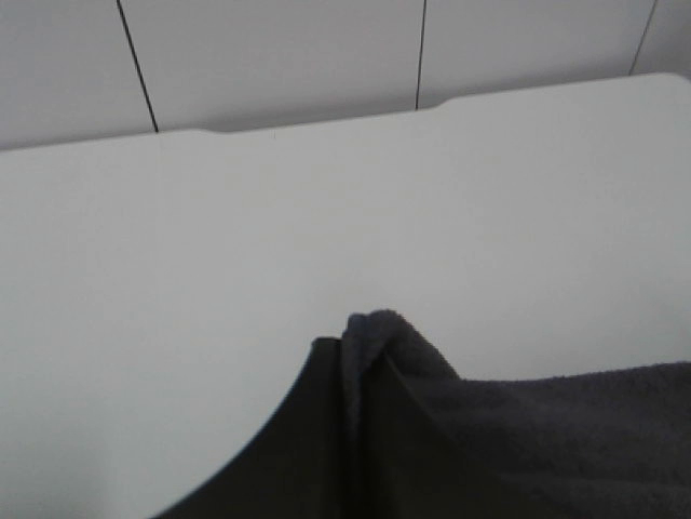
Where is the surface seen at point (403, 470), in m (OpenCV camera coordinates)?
(0.008, 0.030, 0.069)

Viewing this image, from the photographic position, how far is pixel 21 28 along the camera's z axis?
662 millimetres

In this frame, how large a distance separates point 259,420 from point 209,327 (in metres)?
0.11

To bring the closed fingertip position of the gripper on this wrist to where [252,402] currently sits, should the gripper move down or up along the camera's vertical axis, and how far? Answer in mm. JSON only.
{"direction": "down", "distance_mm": 107}

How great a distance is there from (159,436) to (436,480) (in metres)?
0.41

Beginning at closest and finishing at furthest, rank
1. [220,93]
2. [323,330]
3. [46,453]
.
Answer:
[46,453], [323,330], [220,93]

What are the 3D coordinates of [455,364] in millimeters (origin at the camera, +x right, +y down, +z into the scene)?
(97, 112, 466)

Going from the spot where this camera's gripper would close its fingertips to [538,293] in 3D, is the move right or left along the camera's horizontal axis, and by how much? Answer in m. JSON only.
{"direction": "right", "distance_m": 0.191}

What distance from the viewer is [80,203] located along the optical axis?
2.146 feet

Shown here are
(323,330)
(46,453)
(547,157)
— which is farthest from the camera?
(547,157)

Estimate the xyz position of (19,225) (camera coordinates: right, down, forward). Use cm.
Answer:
(-37.7, -1.2, 62.7)

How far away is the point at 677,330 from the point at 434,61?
0.51 m

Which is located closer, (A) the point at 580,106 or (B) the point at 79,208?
(B) the point at 79,208

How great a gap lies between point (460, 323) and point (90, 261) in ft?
1.29

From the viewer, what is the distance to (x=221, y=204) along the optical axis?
2.121 feet

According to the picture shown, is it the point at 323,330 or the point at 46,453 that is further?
the point at 323,330

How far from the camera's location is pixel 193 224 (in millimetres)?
620

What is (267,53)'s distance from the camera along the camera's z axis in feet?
2.47

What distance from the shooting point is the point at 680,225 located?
595 mm

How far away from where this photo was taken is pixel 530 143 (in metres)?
0.73

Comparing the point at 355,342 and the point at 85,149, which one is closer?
the point at 355,342

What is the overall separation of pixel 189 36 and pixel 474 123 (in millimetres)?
412

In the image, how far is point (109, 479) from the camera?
1.314 feet

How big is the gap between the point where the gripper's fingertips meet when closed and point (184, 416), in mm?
360

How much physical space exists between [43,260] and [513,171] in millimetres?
560

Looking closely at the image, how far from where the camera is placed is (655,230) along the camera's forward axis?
0.59 metres

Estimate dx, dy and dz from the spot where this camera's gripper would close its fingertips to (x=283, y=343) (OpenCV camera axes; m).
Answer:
(-0.055, 0.067, 0.368)
